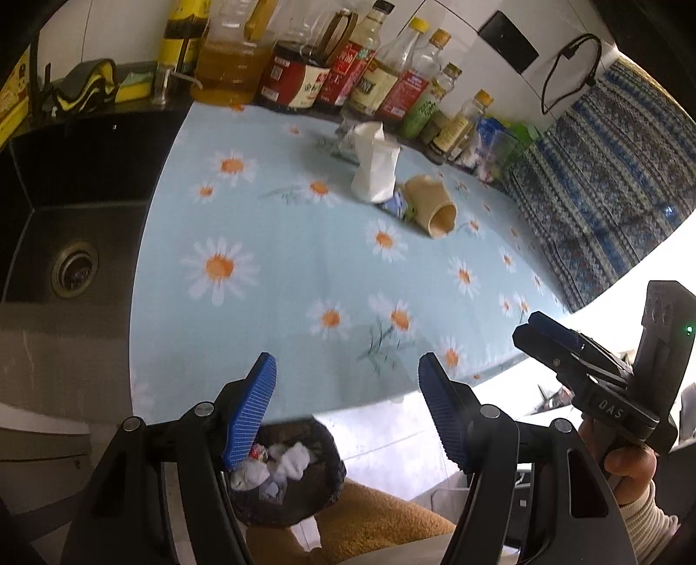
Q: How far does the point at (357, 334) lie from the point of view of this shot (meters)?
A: I'd say 0.235 m.
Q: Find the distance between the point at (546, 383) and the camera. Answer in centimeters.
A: 186.9 cm, roughly.
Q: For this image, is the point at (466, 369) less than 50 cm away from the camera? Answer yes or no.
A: Yes.
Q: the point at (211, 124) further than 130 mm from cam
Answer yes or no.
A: Yes.
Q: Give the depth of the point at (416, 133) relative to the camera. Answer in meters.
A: 0.501 m, roughly.
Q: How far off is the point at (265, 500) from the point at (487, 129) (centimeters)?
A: roughly 98.3 cm
